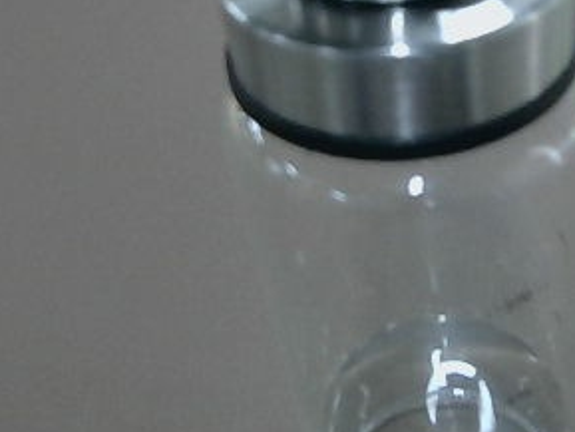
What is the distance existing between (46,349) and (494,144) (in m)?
0.213

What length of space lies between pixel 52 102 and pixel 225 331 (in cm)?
14.9

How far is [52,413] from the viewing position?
0.283 meters

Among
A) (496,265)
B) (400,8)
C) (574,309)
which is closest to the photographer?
(400,8)

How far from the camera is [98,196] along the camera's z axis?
34.6 cm

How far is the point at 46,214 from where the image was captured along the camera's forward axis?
34.4cm

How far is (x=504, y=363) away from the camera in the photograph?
15.0 cm

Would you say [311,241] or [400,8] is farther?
[311,241]

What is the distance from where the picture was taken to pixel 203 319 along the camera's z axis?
0.979 ft

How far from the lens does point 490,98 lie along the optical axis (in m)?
0.112

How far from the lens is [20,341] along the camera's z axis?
0.997 feet

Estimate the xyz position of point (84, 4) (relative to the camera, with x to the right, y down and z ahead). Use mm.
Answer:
(-95, -99, 442)

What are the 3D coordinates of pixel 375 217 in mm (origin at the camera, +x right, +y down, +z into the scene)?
(12, 0, 126)

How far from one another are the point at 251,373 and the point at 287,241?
0.145 meters

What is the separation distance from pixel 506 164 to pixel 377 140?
0.019m

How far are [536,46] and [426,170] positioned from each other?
21mm

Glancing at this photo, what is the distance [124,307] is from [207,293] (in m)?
0.027

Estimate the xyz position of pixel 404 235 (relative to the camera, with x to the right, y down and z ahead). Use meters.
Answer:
(0.016, 0.003, 0.127)

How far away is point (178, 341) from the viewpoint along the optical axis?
0.963 ft

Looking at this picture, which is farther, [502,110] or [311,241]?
[311,241]

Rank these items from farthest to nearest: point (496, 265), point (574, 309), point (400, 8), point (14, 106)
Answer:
point (14, 106), point (574, 309), point (496, 265), point (400, 8)

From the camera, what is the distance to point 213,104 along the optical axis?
0.375 metres

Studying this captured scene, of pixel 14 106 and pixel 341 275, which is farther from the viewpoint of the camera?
pixel 14 106
